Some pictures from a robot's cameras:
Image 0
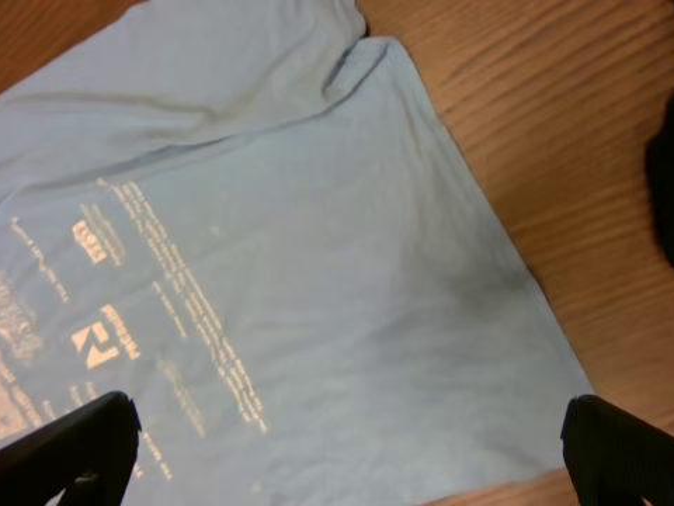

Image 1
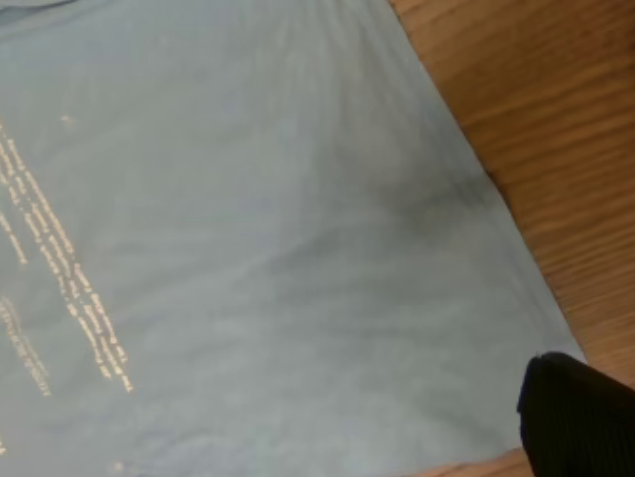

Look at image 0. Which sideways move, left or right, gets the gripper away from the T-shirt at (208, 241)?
Right
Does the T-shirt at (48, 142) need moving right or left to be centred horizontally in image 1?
Right
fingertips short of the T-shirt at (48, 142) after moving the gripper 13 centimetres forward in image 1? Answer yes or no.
Yes
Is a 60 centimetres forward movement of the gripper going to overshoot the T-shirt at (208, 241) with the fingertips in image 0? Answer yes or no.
Yes
